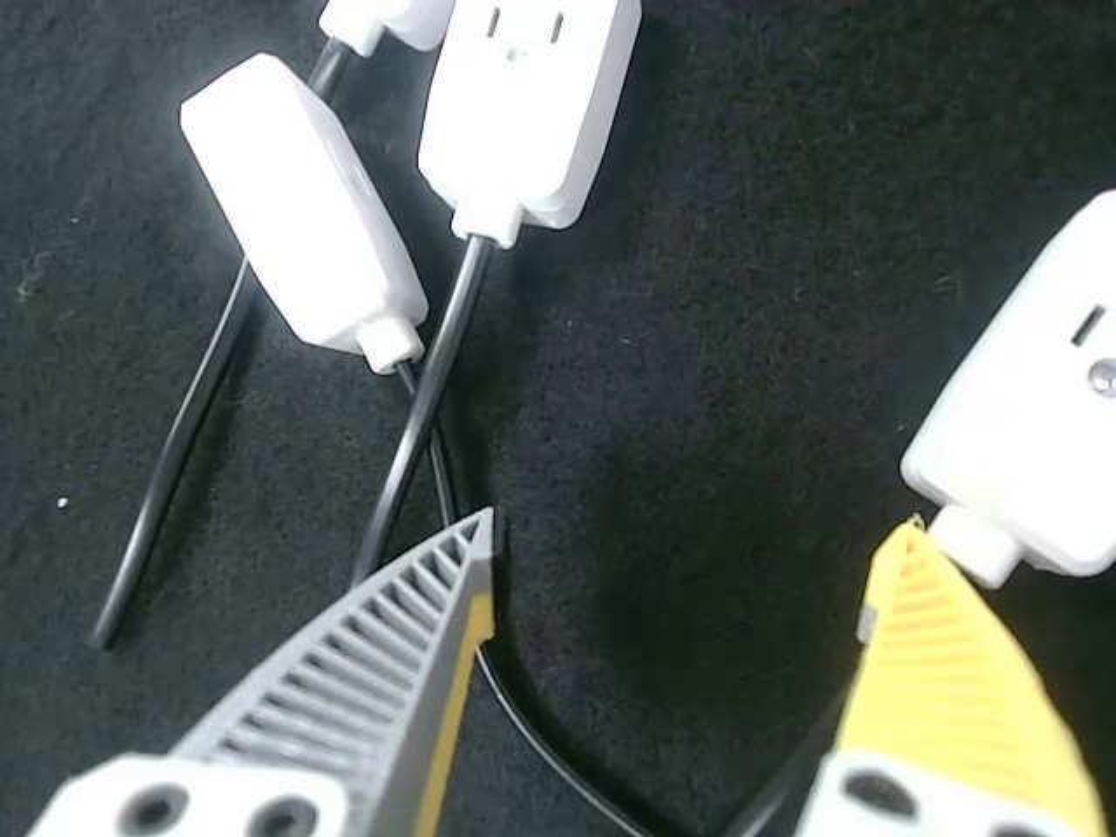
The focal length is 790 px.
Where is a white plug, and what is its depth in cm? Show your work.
Pixel: (529, 77)
Edge pixels: (433, 87), (608, 135)
Size in the image = sqrt((608 - 433)^2 + (135 - 87)^2) = 181 px
Actual size: about 3.3 cm
Distance = focal length * actual size / size in the image = 790 * 3.3 / 181 = 14.4 cm
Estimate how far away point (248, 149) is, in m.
0.14
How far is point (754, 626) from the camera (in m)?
0.14
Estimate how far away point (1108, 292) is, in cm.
11.3
